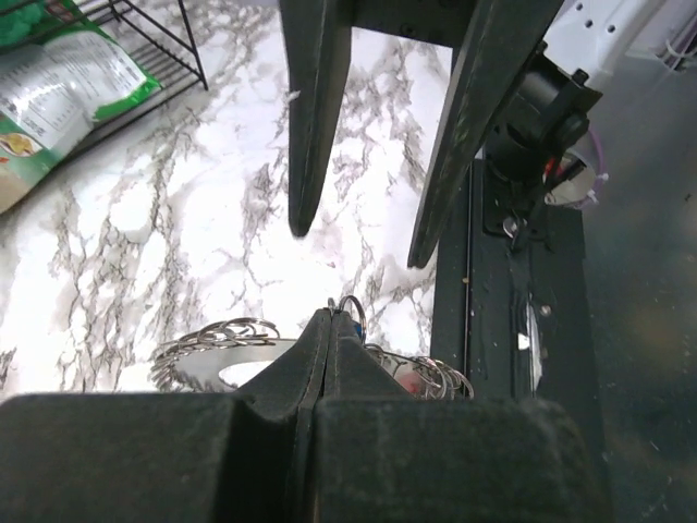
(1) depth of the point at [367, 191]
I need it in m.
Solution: 0.490m
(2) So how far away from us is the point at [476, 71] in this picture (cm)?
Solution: 9.5cm
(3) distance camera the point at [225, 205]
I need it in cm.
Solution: 46.9cm
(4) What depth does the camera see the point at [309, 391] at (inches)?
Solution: 3.1in
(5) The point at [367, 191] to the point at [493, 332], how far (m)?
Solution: 0.207m
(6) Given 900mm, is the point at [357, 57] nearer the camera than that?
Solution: yes
